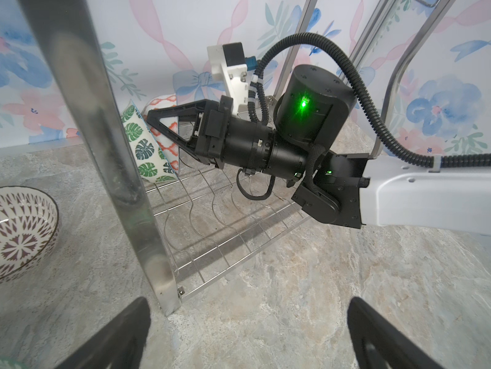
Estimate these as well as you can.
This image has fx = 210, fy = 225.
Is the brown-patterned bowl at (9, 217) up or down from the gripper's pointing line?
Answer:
down
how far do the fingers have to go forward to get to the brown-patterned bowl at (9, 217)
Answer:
16.5 cm
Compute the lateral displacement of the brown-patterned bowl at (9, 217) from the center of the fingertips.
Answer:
left: 30.9 cm
